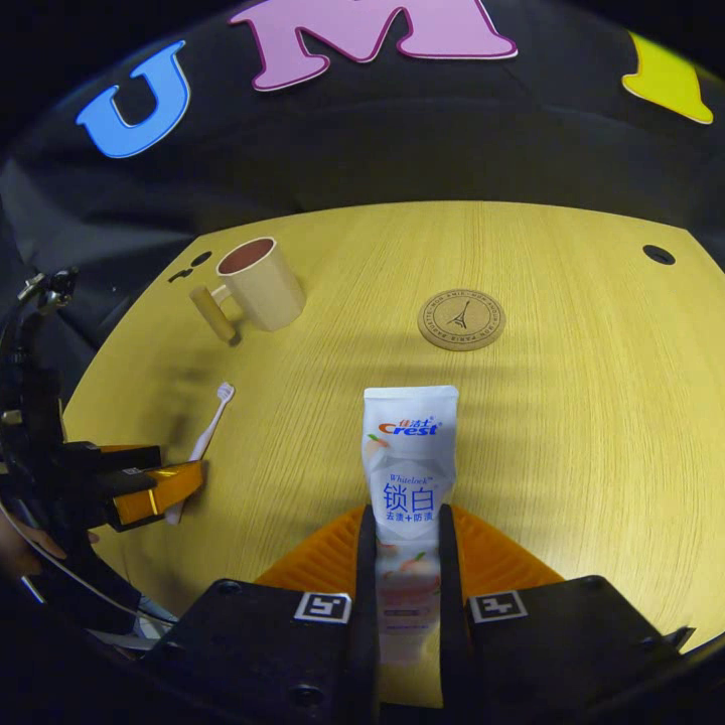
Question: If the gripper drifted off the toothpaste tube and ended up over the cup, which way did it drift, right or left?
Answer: Left

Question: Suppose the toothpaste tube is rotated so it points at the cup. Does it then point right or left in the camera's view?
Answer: Left

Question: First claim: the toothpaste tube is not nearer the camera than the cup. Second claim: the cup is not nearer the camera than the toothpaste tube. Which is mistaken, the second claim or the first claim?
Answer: The first claim

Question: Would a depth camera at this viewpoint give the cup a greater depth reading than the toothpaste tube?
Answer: Yes

